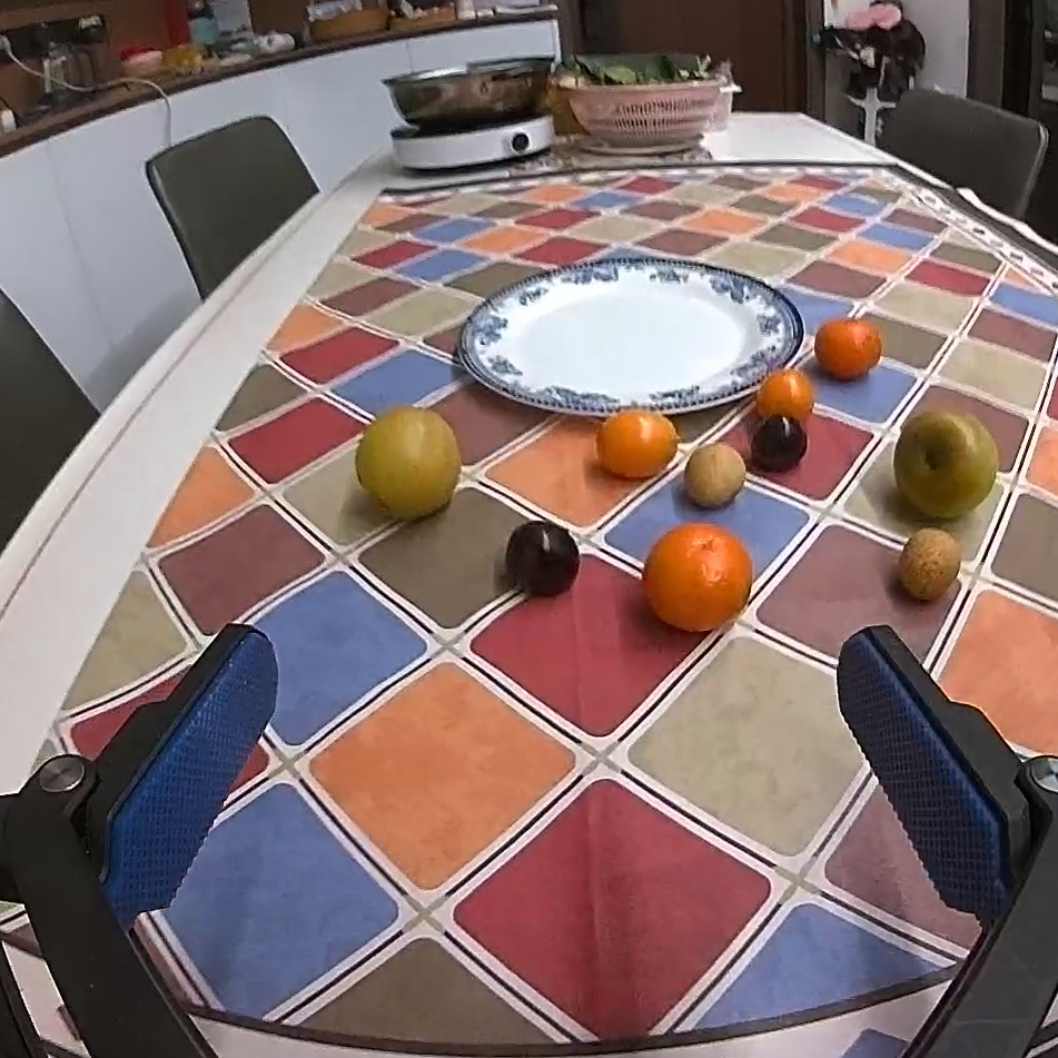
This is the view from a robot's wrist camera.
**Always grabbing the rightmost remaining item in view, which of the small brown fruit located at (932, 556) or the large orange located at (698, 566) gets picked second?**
The large orange.

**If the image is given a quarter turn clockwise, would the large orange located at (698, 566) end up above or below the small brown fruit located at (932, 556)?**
Above.

